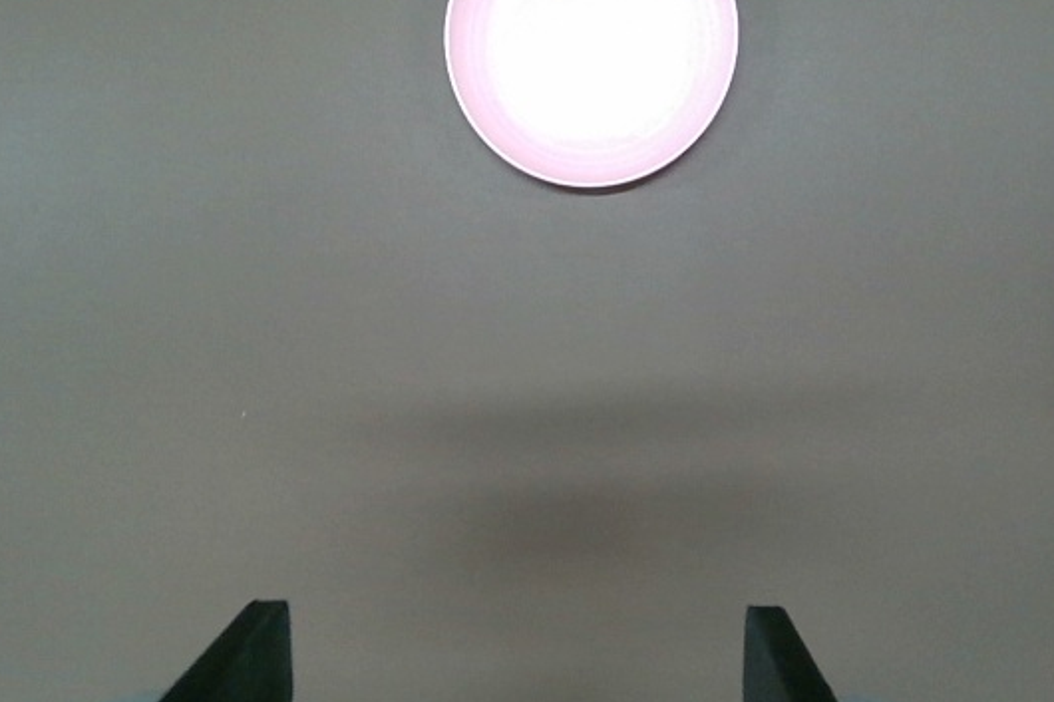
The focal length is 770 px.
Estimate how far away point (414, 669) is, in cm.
59.9
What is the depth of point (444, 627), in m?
0.594
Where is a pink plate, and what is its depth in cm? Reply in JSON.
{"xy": [591, 36], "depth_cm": 53.1}
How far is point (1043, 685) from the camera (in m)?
0.570
